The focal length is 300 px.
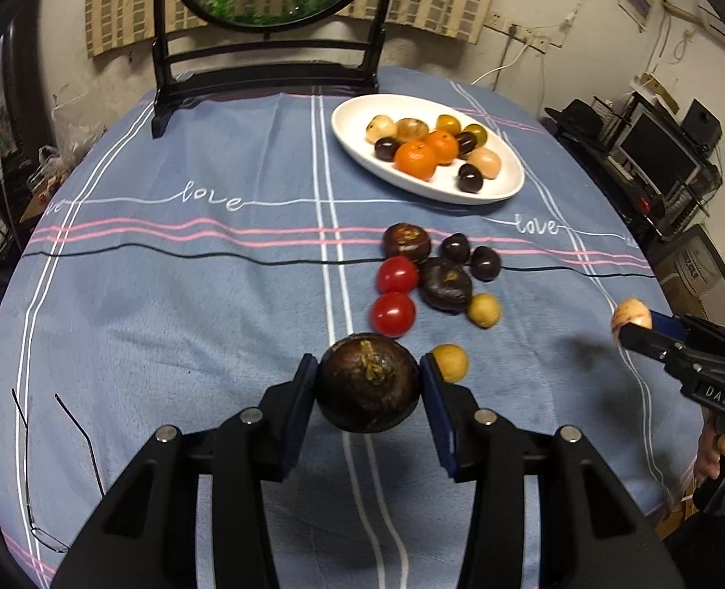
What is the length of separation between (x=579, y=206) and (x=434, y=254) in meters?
0.302

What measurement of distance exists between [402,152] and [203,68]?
3.425ft

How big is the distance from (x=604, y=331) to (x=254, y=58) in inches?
48.51

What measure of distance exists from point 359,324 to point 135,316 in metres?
0.171

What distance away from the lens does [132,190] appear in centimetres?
23.9

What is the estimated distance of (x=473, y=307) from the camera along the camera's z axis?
0.724 feet

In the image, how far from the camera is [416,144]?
277mm

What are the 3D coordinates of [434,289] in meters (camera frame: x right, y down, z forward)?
(0.055, -0.004, 0.220)

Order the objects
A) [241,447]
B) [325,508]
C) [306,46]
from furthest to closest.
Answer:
[306,46] > [325,508] > [241,447]

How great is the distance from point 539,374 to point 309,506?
19.8cm

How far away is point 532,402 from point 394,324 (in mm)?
130

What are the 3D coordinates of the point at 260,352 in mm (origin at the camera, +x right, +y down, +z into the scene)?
(-68, 39, 186)

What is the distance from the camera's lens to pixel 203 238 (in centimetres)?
22.1

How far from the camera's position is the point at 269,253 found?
23.2cm

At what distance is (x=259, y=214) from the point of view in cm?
25.2

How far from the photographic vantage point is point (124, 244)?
0.200 meters

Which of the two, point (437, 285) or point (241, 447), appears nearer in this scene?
point (241, 447)

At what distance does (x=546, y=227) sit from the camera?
0.310 metres

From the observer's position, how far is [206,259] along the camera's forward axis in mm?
213

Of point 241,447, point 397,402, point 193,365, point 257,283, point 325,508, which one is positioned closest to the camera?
point 241,447

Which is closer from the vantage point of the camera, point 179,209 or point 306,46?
point 179,209

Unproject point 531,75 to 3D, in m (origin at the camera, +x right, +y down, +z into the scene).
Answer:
(0.746, -0.957, 0.868)

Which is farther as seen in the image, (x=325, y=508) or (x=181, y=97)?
(x=181, y=97)
